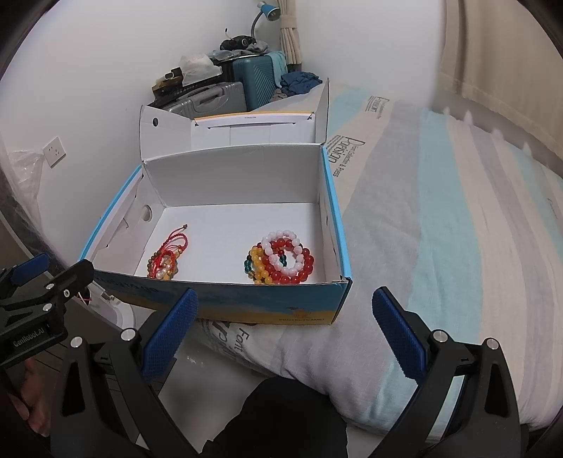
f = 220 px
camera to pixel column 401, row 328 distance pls about 74 millimetres
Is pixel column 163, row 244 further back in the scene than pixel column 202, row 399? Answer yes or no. no
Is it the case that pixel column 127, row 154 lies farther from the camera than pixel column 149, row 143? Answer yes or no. yes
